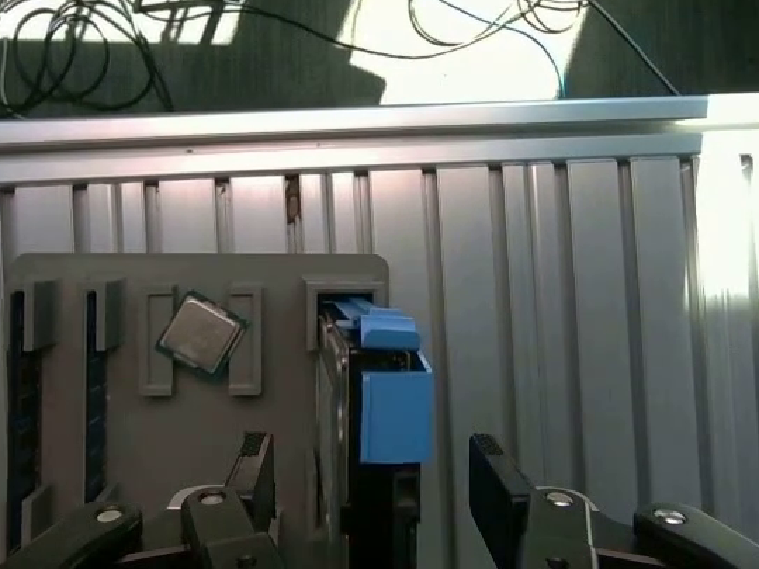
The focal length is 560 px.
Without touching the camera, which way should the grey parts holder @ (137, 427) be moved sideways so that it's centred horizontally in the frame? right
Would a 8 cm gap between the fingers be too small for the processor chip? no
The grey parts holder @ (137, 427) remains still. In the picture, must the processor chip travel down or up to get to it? down
